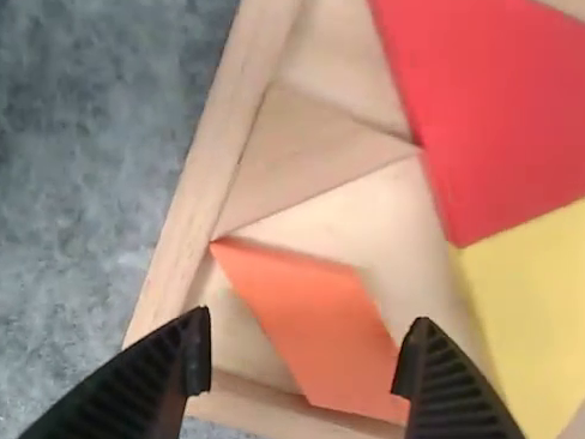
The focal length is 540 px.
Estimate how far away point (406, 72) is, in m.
0.109
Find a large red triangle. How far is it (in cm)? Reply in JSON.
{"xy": [501, 97], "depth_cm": 11.1}
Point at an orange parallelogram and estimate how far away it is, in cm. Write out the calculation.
Position in the image: (327, 331)
Edges: (278, 353), (367, 293)
Apparent size = √((367 - 278)² + (353 - 293)²) = 107 px
Real size ≈ 2.5 cm
Distance from the camera = focal length · real size / apparent size = 540 · 2.5 / 107 = 12.6 cm
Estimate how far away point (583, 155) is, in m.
0.114
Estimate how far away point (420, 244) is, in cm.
12.5
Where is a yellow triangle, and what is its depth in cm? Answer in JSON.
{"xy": [549, 314], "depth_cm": 12.5}
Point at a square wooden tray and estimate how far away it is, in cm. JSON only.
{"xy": [215, 157], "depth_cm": 11.6}
